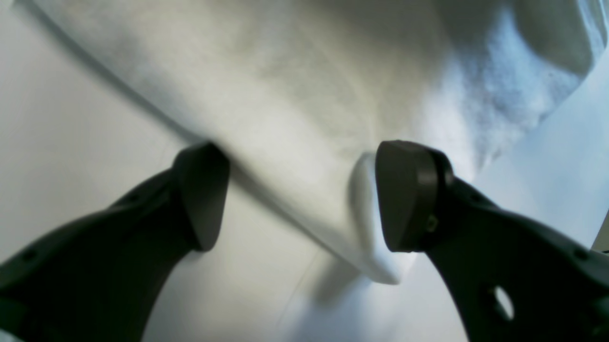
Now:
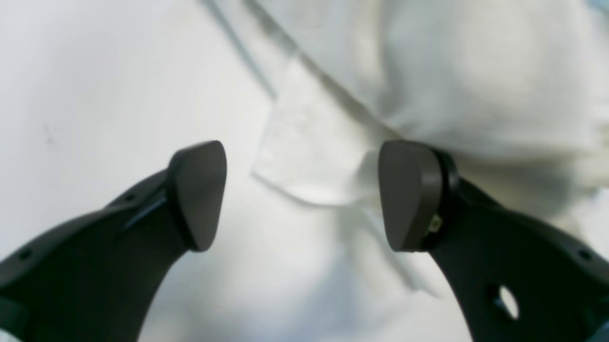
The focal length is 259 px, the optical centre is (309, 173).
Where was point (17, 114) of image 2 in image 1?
out of view
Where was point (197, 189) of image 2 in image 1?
on the gripper
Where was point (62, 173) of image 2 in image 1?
out of view
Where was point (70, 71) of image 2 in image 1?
out of view
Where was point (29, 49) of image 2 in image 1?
out of view
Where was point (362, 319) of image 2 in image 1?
out of view
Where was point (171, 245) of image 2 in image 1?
on the gripper
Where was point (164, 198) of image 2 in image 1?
on the gripper
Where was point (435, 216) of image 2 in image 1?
on the gripper
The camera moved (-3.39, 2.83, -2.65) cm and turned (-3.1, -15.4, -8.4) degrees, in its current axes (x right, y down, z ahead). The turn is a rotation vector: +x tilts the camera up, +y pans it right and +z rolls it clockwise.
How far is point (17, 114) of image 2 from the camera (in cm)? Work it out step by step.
Match in image 1: out of view, so can't triangulate
Estimated depth ≈ 15.1 cm
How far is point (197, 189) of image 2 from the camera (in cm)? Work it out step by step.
Match in image 1: it moves with the camera, so can't triangulate
Estimated depth ≈ 8.4 cm
